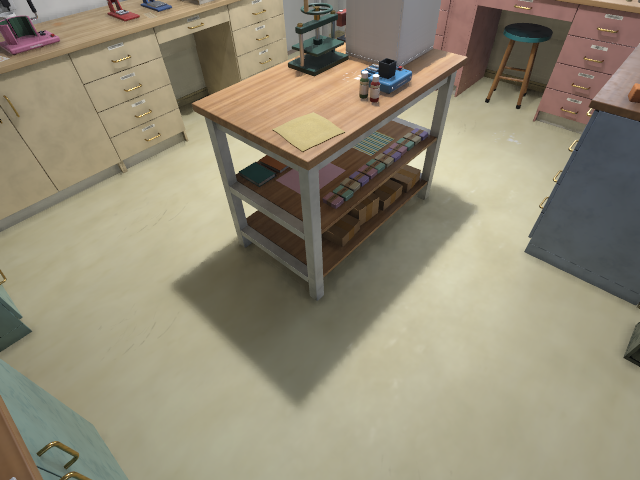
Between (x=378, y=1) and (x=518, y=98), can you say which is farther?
(x=518, y=98)

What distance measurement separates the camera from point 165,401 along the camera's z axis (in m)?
1.463

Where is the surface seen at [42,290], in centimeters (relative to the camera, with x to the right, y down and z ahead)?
(-136.9, 24.9, 185.9)

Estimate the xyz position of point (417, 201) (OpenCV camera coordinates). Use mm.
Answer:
(575, -227, 2223)

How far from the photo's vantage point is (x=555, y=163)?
2.433m

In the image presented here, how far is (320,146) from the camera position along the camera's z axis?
121.4cm

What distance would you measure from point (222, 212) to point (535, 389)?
5.767 feet

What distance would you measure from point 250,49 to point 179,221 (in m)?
1.464

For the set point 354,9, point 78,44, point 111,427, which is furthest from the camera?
point 78,44

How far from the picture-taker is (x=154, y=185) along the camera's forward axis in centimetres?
241.5

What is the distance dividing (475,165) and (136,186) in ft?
7.186

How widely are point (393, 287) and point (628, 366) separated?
966mm

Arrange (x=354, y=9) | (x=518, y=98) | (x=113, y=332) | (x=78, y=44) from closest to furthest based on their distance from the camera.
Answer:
(x=354, y=9), (x=113, y=332), (x=78, y=44), (x=518, y=98)

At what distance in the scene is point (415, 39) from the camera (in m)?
1.599

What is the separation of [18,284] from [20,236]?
0.386 metres

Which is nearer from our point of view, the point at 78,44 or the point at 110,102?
the point at 78,44

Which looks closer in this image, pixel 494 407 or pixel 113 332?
pixel 494 407

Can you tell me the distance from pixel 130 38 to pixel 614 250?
8.800ft

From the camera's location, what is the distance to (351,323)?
1.673 m

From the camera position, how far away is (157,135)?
2550 millimetres

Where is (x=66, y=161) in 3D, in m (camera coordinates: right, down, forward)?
(-1.480, -0.458, 2.200)

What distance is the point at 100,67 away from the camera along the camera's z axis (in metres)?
2.105

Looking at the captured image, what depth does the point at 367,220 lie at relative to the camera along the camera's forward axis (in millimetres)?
1918
